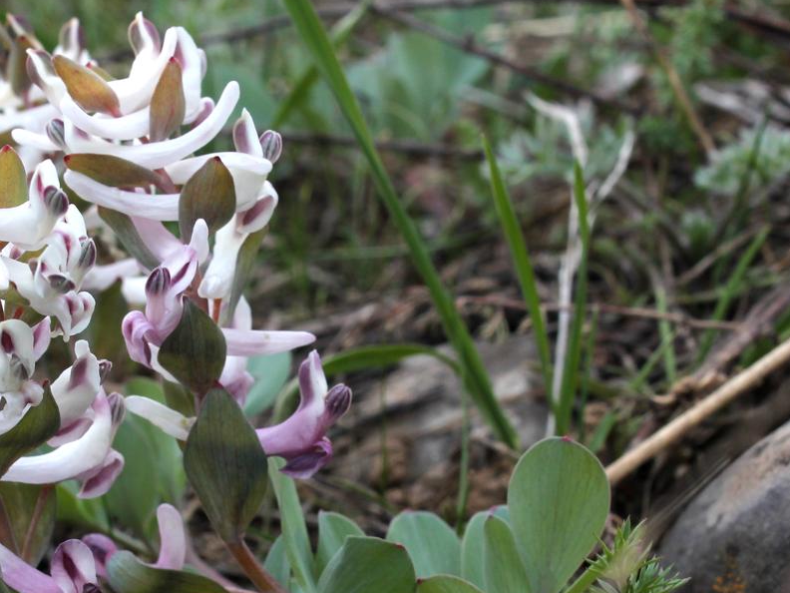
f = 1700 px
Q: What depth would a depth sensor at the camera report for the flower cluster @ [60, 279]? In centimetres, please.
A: 23.3 cm
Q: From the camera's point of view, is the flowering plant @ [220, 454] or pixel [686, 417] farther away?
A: pixel [686, 417]
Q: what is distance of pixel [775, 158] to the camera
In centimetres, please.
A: 37.1 cm
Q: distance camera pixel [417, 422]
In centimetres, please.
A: 37.1 cm
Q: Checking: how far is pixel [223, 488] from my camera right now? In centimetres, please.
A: 24.5 cm
